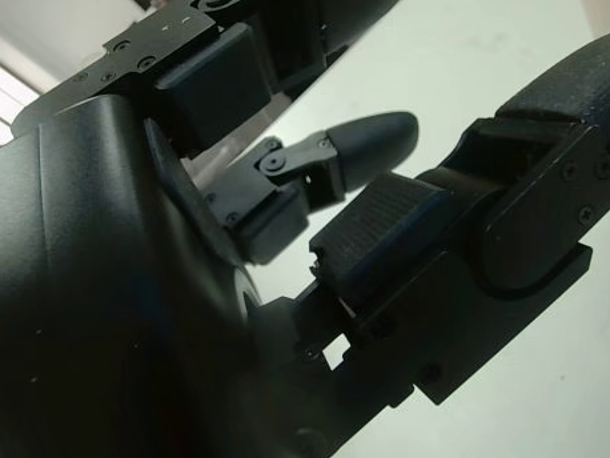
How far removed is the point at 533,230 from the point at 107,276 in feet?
0.225

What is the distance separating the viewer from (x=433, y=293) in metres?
0.071

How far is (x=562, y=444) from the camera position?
187 millimetres

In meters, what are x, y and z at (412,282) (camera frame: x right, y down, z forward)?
(0.018, 0.009, 0.069)

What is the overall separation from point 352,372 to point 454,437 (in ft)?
0.568

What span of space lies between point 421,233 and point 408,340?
1.9 centimetres

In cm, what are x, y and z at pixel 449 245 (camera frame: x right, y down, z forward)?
(2.5, 0.3, 7.1)

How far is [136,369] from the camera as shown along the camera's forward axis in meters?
0.046

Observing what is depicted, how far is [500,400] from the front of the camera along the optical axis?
210mm

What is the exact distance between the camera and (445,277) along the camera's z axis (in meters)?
0.071

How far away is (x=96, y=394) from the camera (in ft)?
0.147

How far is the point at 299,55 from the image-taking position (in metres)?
0.095

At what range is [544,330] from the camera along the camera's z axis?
0.216 m

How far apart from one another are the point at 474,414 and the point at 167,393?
0.207 meters

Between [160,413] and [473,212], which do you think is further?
[473,212]

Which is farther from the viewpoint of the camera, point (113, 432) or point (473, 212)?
point (473, 212)

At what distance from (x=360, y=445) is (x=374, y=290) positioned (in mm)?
199

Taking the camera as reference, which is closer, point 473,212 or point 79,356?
point 79,356

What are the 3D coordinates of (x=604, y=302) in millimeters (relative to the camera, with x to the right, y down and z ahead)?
(144, 35, 207)

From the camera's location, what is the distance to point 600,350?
0.648 feet
